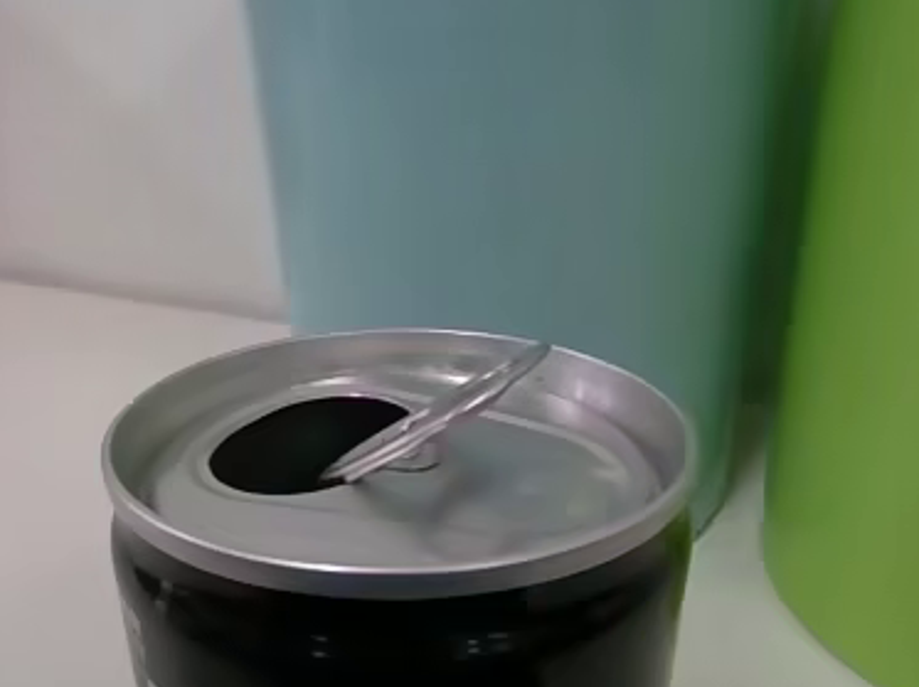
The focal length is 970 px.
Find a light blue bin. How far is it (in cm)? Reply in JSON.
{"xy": [555, 40], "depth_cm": 21.1}
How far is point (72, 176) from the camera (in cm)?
48.6
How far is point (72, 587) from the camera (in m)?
0.314
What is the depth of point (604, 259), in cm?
24.1
